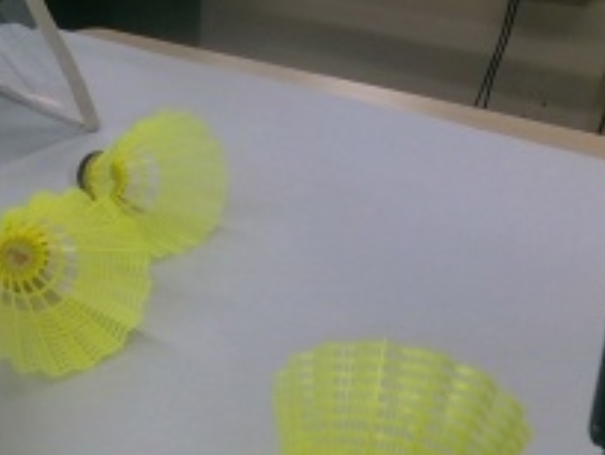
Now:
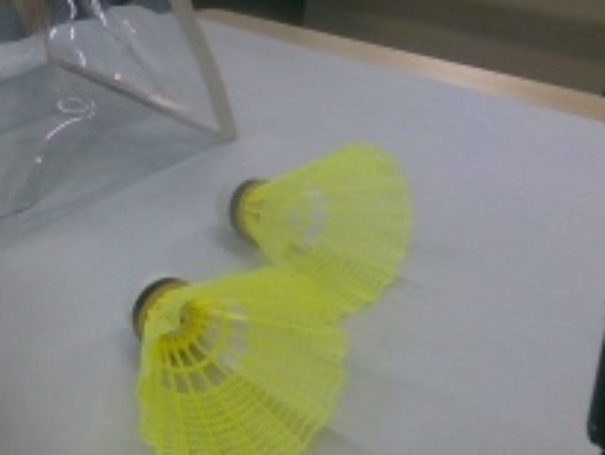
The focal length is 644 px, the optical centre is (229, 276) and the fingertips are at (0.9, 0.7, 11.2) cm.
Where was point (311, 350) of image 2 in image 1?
[122, 266]
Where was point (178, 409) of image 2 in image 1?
[15, 320]
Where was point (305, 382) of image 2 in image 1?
[118, 293]
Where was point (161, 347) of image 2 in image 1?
[2, 276]
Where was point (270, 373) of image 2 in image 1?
[92, 291]
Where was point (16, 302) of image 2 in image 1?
out of view
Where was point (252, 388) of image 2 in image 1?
[80, 304]
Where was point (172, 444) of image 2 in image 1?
[7, 343]
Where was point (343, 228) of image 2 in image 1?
[173, 188]
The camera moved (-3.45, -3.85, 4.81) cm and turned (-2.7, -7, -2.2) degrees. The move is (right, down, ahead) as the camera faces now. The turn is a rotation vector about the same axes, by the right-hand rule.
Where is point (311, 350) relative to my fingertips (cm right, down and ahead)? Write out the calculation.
Match in image 1: (122, 266)
Lens distortion: small
Corrected for the turn = (122, 266) rotated by (2.7, 7, 2.2) degrees = (203, 233)
Disparity in y = 233 - 350 = -117 px
Pixels from centre = 233 - 276 = -43 px
Depth = (focal length * move down - pixels from centre * move ahead) / disparity = (644 * (-3.85) - (-43) * 4.81) / (-117) = (-2479.4 - (-206.83)) / (-117) = -2272.57 / (-117) = 19.4 cm
Right of the camera = (x - centre x) * depth / focal length = (311 - 229) * 19.4 / 644 = 2.5 cm
Down from the camera = (y - centre y) * depth / focal length = (350 - 276) * 19.4 / 644 = 2.2 cm
Offset = (right, down, depth) - fingertips = (2.5, 2.2, 19.4) - (0.9, 0.7, 11.2) = (1.6, 1.5, 8.2) cm
Would the fingertips close on that exact spot? no
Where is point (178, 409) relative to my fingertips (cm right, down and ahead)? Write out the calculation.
Match in image 1: (15, 320)
Lens distortion: small
Corrected for the turn = (15, 320) rotated by (2.7, 7, 2.2) degrees = (99, 282)
Disparity in y = 282 - 409 = -127 px
Pixels from centre = 282 - 276 = 6 px
Depth = (focal length * move down - pixels from centre * move ahead) / disparity = (644 * (-3.85) - 6 * 4.81) / (-127) = (-2479.4 - 28.86) / (-127) = -2508.26 / (-127) = 19.8 cm
Right of the camera = (x - centre x) * depth / focal length = (178 - 229) * 19.8 / 644 = -1.6 cm
Down from the camera = (y - centre y) * depth / focal length = (409 - 276) * 19.8 / 644 = 4.1 cm
Offset = (right, down, depth) - fingertips = (-1.6, 4.1, 19.8) - (0.9, 0.7, 11.2) = (-2.5, 3.4, 8.6) cm
Would the fingertips close on that exact spot? no
